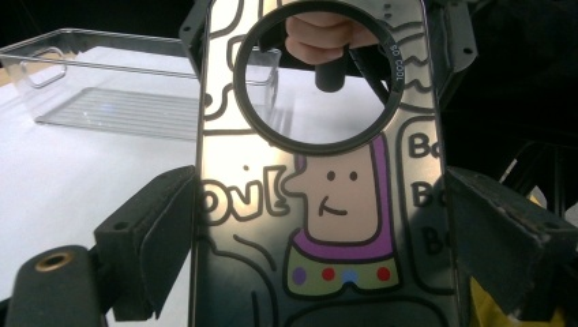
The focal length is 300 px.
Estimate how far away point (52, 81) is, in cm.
27.5
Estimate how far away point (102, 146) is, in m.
0.287
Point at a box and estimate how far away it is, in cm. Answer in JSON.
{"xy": [111, 82], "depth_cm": 27.1}
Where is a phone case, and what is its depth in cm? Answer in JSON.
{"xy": [322, 247], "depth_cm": 7.9}
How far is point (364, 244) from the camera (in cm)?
7.9
